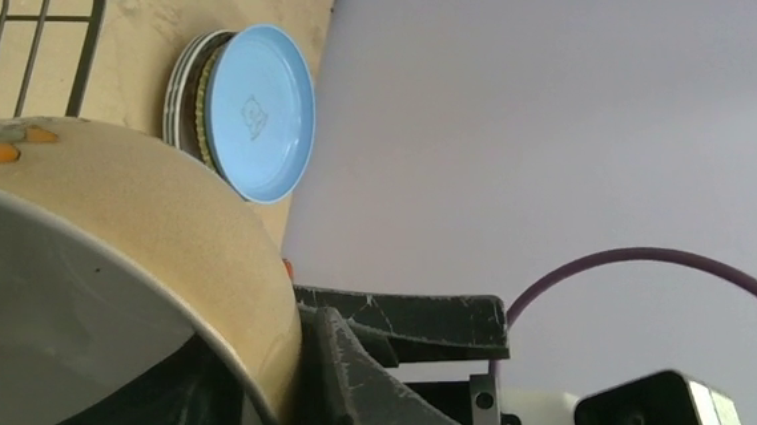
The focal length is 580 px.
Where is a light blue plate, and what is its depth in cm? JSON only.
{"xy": [262, 88], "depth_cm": 66.6}
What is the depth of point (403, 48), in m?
1.015
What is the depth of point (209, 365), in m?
0.094
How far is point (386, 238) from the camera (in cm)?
94.4
